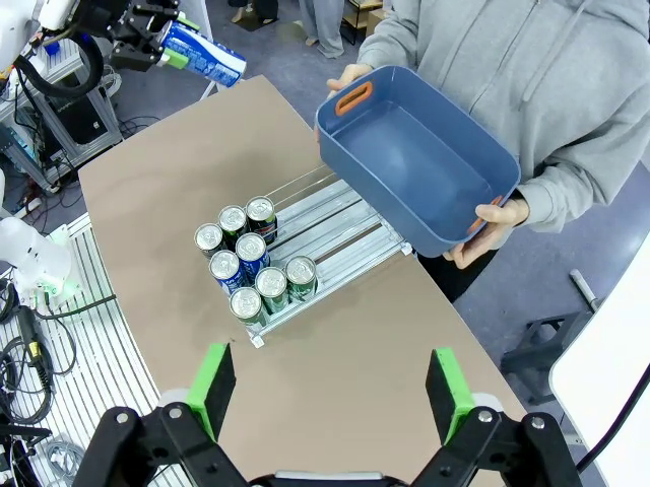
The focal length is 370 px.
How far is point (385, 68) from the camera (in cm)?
54.0
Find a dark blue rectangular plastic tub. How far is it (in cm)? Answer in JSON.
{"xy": [409, 151], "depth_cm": 59.2}
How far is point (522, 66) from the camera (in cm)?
44.5
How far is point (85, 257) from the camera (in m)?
0.873
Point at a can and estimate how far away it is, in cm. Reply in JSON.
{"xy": [271, 278], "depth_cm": 58.6}
